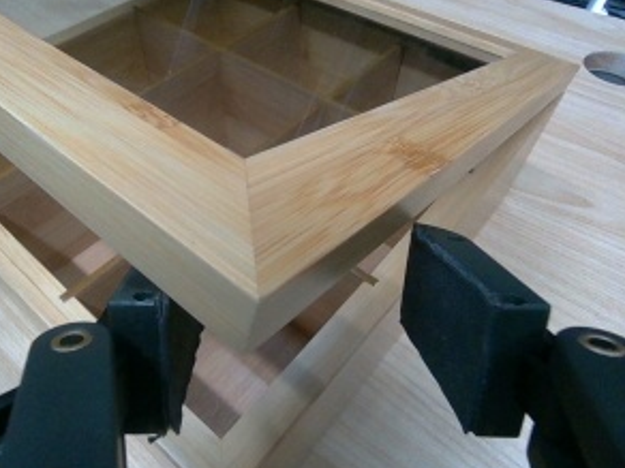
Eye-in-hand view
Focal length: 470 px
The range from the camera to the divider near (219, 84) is 24.8 cm.
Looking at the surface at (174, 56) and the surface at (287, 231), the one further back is the surface at (174, 56).
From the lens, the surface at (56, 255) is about 21.7 cm away.
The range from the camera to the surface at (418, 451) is 19.1 cm.
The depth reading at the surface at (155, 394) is 7.1 cm.
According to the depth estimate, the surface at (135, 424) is 7.1 cm from the camera.
